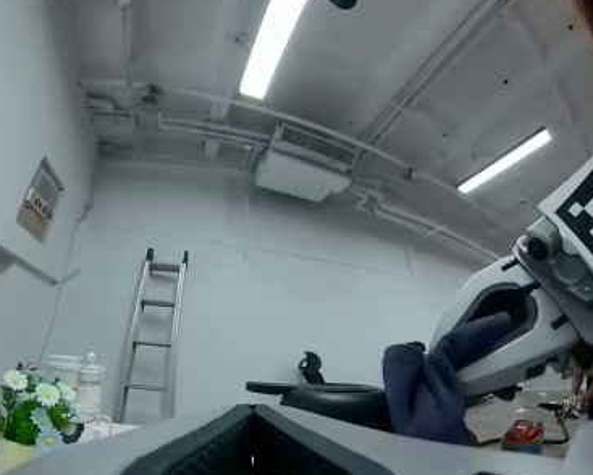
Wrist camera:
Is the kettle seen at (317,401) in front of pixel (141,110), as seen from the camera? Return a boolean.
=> True
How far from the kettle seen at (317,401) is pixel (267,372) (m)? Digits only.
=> 2.30
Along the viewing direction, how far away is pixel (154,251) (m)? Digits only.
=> 2.15
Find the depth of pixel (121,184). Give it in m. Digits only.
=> 2.29
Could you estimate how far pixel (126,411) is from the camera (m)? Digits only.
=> 1.37
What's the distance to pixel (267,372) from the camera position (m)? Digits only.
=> 2.10
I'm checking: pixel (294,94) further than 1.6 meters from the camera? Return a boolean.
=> True
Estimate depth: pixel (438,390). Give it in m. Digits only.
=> 0.14
